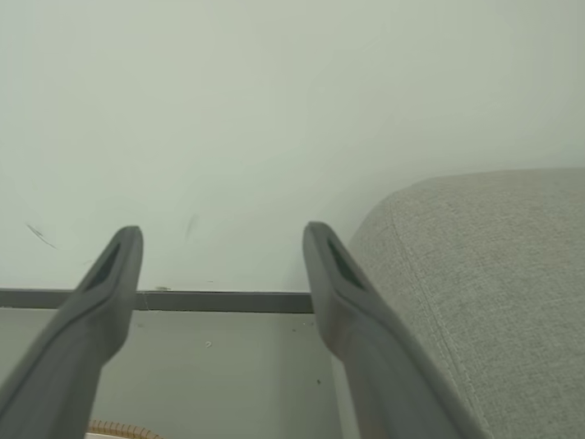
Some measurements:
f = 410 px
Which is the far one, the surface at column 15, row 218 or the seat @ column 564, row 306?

The surface at column 15, row 218, I'd say.

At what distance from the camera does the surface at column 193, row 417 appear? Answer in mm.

Estimated at 534 millimeters.

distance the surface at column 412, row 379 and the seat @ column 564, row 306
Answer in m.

About 0.229 meters, straight-line.

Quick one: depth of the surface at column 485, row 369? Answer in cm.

24.3 centimeters.

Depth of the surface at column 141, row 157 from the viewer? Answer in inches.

Roughly 20.2 inches.

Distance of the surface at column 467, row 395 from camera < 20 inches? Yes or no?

yes

